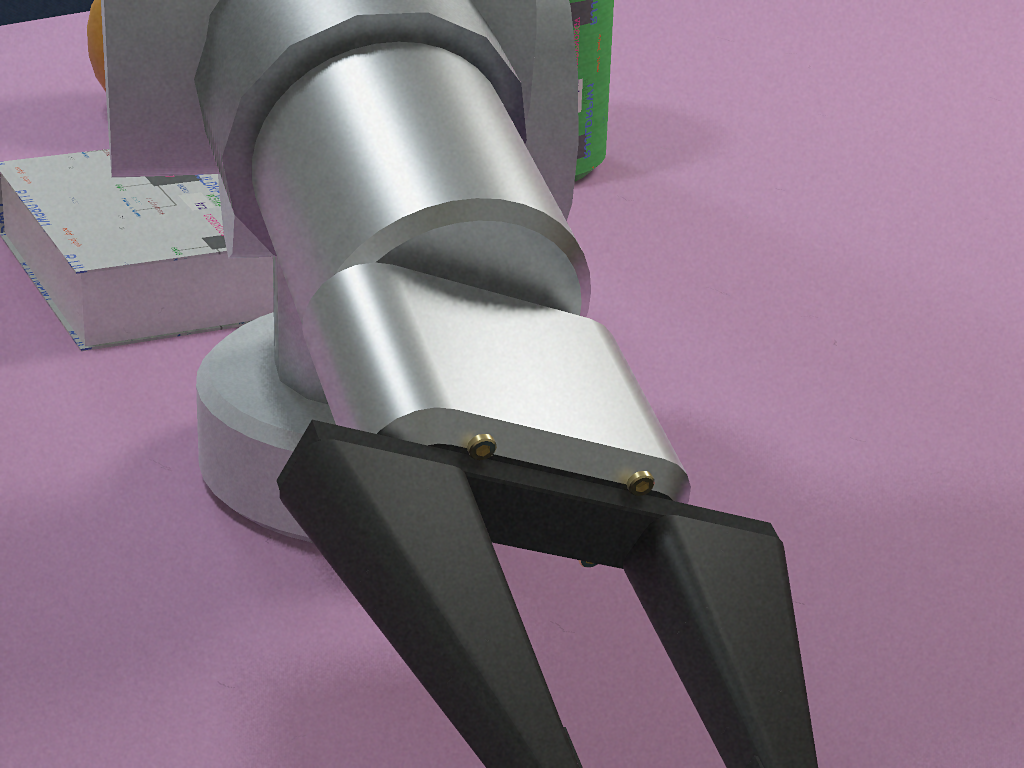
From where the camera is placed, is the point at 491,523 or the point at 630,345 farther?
the point at 630,345

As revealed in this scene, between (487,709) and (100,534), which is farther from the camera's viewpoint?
(100,534)

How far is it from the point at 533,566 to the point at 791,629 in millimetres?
249

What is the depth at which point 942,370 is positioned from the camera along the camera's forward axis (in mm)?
754

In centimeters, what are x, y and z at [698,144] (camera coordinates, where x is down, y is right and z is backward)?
(-10.8, 8.4, -96.8)

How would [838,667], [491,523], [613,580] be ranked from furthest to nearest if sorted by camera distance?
[613,580], [838,667], [491,523]

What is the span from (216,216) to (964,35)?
51.6 centimetres

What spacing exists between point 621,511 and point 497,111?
10.0cm

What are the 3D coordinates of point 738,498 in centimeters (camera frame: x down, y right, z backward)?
(3.5, 7.0, -66.3)

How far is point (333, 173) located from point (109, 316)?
1.138 feet

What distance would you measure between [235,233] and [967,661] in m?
0.232

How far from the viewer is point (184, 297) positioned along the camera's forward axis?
75.6 centimetres

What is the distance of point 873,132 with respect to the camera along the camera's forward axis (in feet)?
3.252

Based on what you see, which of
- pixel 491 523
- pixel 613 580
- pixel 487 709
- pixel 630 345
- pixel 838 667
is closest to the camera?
pixel 487 709

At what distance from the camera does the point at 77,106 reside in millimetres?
989

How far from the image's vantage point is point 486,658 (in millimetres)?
326

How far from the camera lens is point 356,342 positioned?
38.0 centimetres

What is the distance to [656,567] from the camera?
1.245ft

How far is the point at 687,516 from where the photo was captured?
38.8 cm

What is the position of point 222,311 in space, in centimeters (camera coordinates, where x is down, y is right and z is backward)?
(-2.6, -10.3, -76.5)

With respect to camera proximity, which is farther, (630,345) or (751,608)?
(630,345)

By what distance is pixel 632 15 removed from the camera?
1.159 m
